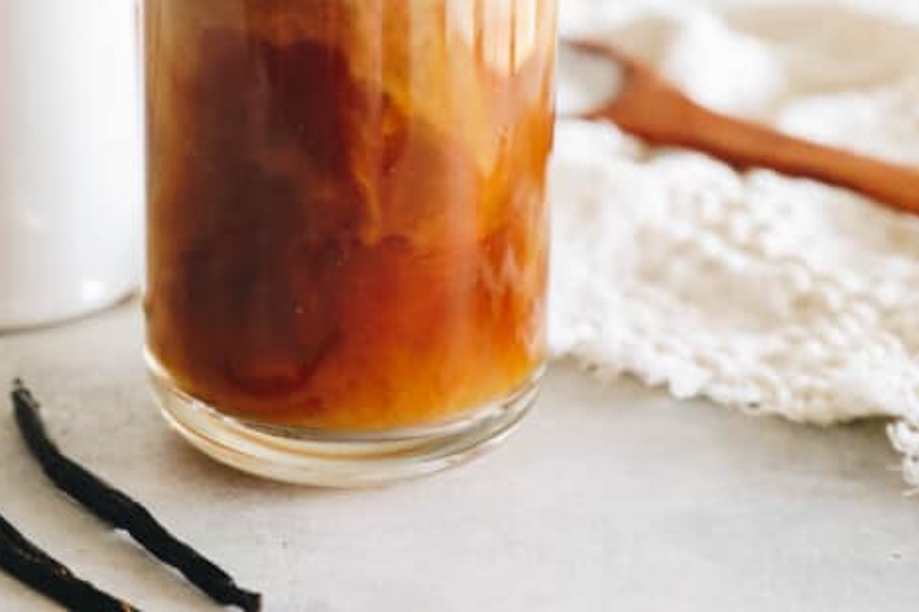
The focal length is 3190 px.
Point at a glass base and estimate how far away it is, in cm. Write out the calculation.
Location: (339, 447)
Endpoints: (162, 412), (496, 443)
Apparent span = √((496 - 162)² + (443 - 412)²) = 335 px
Real span ≈ 5.9 cm
Distance = focal length × real span / apparent span = 3190 × 5.9 / 335 = 56.2 cm
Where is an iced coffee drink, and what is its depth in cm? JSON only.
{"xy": [347, 46], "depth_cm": 53.4}
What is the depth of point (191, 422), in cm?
56.6
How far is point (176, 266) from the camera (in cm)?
56.1
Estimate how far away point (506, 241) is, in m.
0.56
